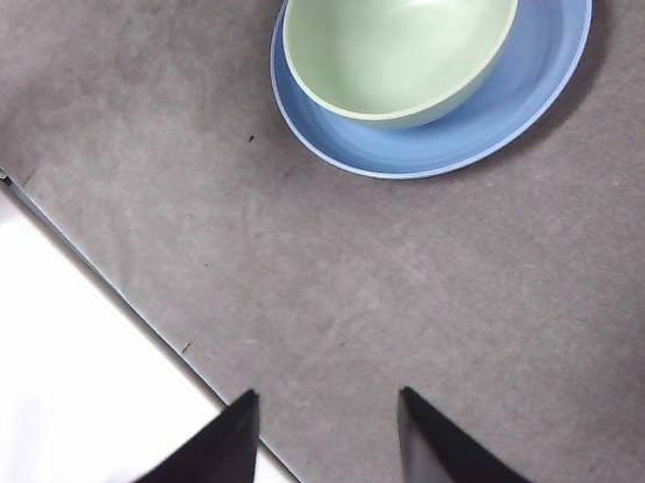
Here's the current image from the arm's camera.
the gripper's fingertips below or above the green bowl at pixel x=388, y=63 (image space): below
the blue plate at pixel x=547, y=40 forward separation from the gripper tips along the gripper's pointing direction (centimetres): 23.8
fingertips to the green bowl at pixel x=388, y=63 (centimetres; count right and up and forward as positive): +4.2, +7.9, +28.0
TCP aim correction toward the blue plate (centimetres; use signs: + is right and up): +12.9, +9.0
